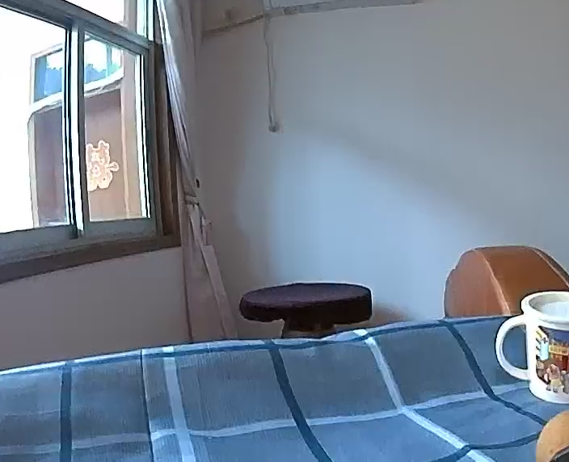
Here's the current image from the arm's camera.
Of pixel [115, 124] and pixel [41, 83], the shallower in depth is pixel [41, 83].
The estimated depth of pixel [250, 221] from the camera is 278cm.
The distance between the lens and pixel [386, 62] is 255cm.
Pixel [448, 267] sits 252cm from the camera.
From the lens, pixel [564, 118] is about 232cm away.
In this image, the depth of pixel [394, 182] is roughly 258cm.
